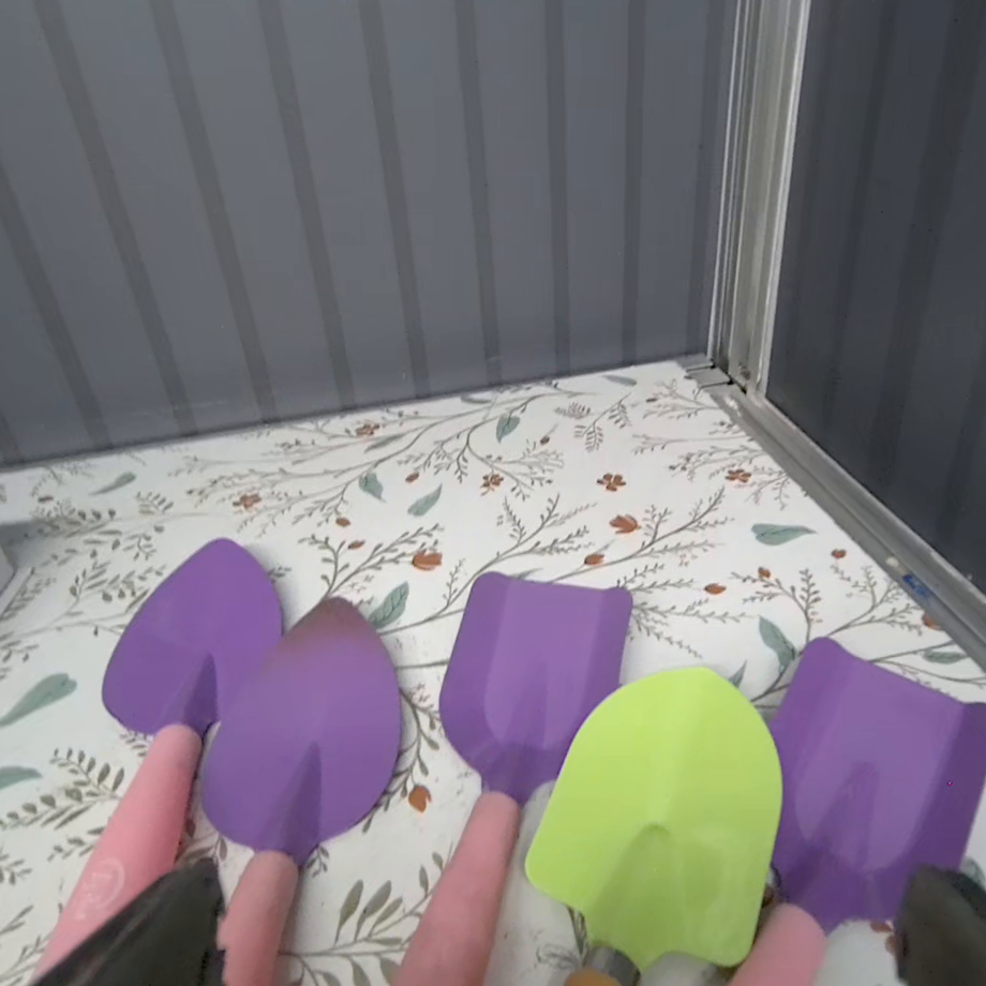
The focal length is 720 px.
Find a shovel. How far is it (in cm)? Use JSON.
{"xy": [655, 835], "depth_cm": 24.2}
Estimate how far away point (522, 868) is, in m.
0.245
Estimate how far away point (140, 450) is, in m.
0.476
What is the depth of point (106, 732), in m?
0.295
